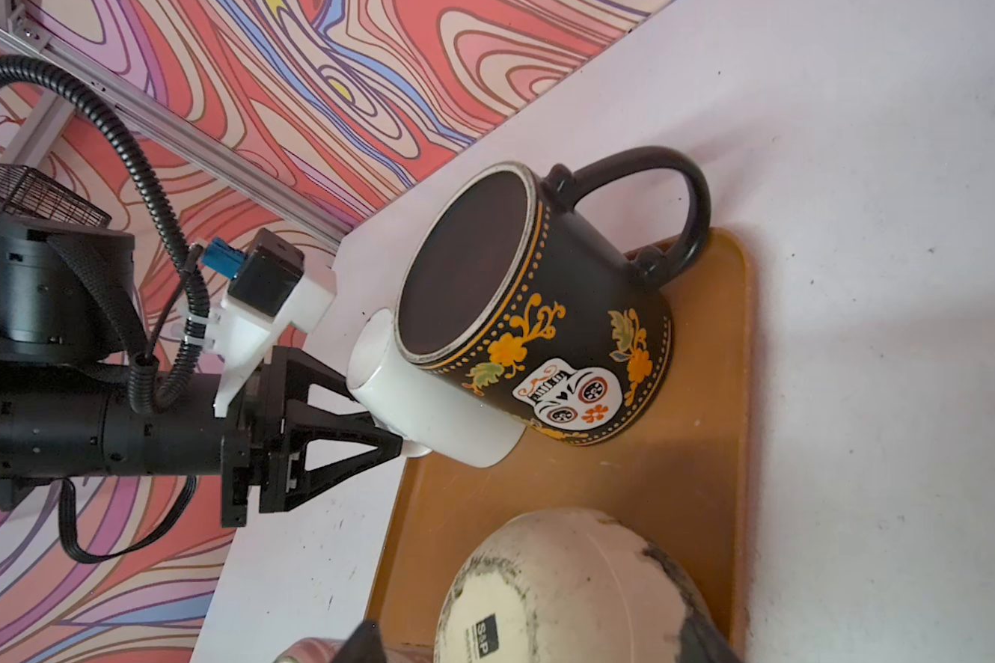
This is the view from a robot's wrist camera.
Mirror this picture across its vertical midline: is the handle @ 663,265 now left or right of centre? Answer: left
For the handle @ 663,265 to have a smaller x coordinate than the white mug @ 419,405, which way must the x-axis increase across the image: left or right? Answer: left
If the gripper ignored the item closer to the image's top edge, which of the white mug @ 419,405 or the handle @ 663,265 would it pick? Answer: the white mug
